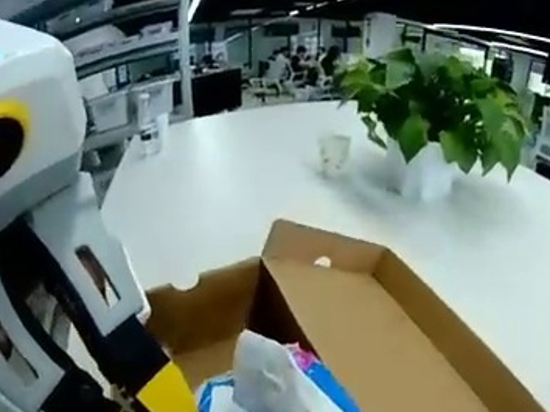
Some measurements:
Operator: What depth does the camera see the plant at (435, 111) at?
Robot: About 47.8 centimeters.
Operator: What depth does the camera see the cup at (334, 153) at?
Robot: About 70.2 centimeters.
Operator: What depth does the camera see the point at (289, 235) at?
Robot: About 32.1 centimeters.
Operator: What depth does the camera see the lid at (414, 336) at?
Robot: About 27.6 centimeters.
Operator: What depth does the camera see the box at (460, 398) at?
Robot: About 20.4 centimeters.
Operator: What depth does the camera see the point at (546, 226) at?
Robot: About 50.4 centimeters.
